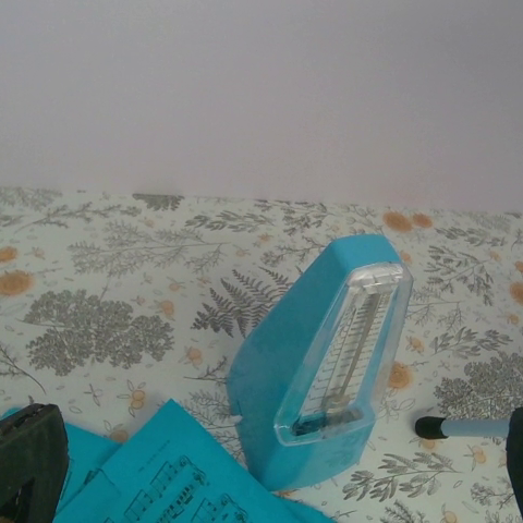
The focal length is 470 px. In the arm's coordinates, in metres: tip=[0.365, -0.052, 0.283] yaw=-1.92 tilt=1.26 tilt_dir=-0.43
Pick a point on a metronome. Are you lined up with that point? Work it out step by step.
Metronome: at (309, 369)
Going straight down, the gripper lands: below the image
Gap right in the image ≈ 0.050 m
Gap up in the image ≈ 0.120 m
Image right, in the arm's axes = (cos(yaw), sin(yaw)) = (cos(-1.92), sin(-1.92)) = (-0.342, -0.940)
Image up, in the arm's axes = (-sin(yaw), cos(yaw)) = (0.940, -0.342)
Move = gap right × image right + gap up × image up = 0.050 × (-0.342, -0.940) + 0.120 × (0.940, -0.342) = (0.096, -0.088) m
New position = tip + move = (0.365, -0.052) + (0.096, -0.088) = (0.461, -0.140) m
Length of the move = √(0.096² + (-0.088)²) = 0.130 m
Lined up (within 0.02 m)? 0.130 ≥ 0.02, so no
